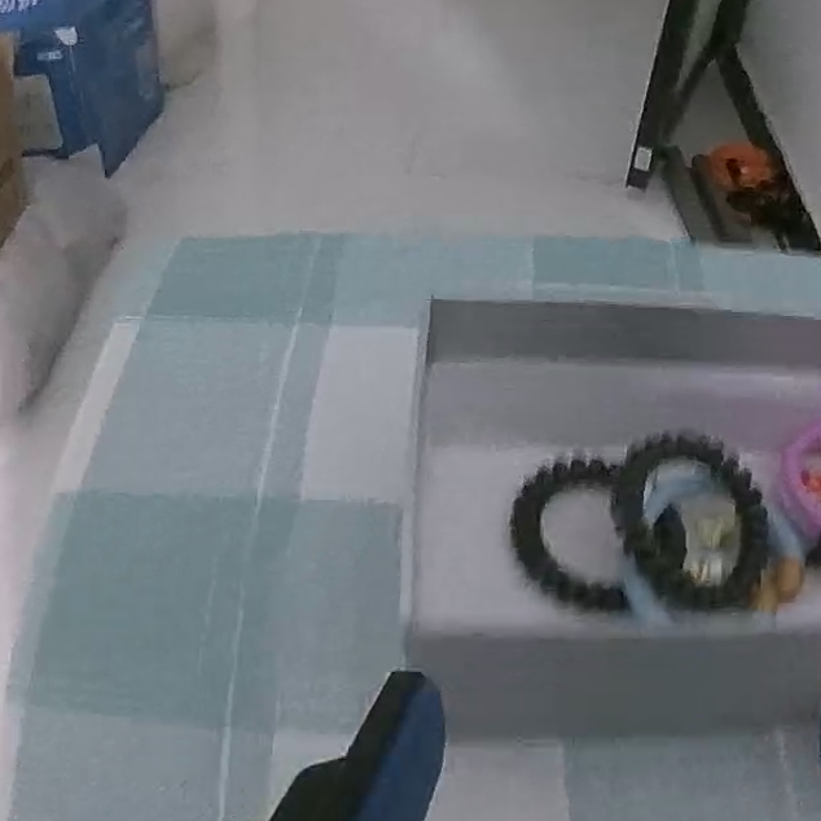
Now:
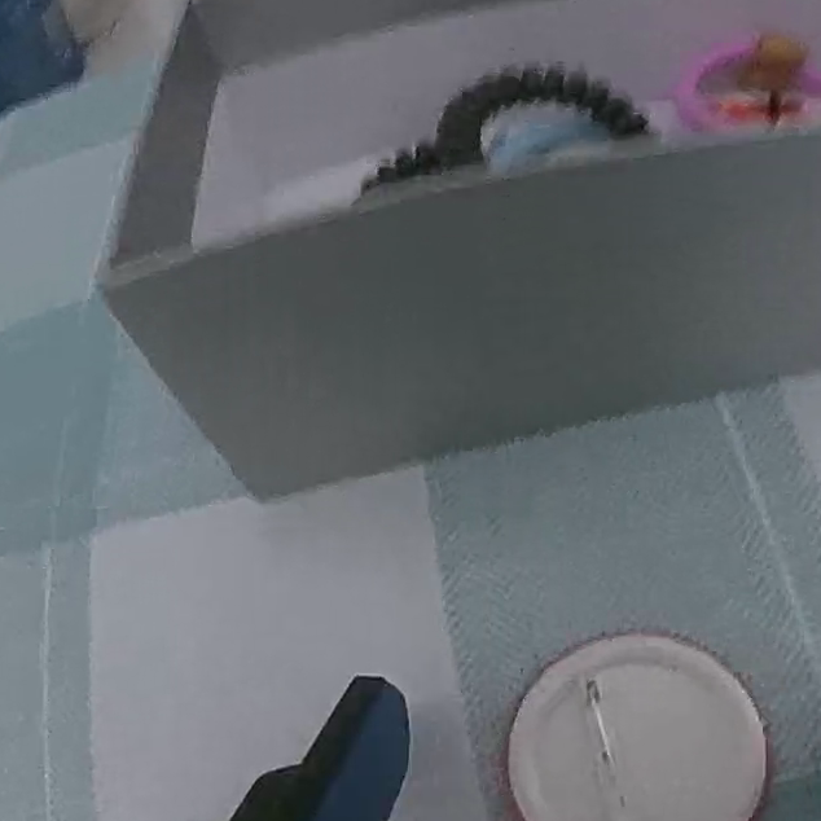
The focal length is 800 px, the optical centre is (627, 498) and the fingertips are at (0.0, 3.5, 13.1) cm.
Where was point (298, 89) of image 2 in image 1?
[489, 385]
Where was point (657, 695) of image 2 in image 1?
out of view
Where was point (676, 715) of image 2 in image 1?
out of view
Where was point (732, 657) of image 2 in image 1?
out of view
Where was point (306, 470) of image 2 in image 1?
[472, 733]
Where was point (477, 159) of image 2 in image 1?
[638, 512]
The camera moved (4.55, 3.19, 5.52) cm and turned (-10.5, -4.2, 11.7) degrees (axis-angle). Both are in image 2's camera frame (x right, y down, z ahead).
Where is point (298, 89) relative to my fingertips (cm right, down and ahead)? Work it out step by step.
Match in image 1: (489, 385)
Lens distortion: too large to triangulate
Depth by eye ≈ 15.9 cm
Right of the camera ≈ -7.8 cm
Down from the camera ≈ -9.6 cm
From the fingertips = (right, down, depth) - fingertips = (-7.8, -9.6, 15.9) - (0.0, 3.5, 13.1) = (-7.8, -13.1, 2.8) cm
Would closing now pinch that exact spot? no
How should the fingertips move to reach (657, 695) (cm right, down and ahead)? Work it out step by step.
Match in image 1: out of view, so can't triangulate
Depth by eye ≈ 12.4 cm
Right of the camera = (x - centre x) · depth / focal length = (657 - 627) · 12.4 / 800 = 0.5 cm
Down from the camera = (y - centre y) · depth / focal length = (695 - 498) · 12.4 / 800 = 3.1 cm
From the fingertips = (right, down, depth) - fingertips = (0.5, 3.1, 12.4) - (0.0, 3.5, 13.1) = (0.5, -0.4, -0.7) cm
Would closing now pinch that exact spot? yes
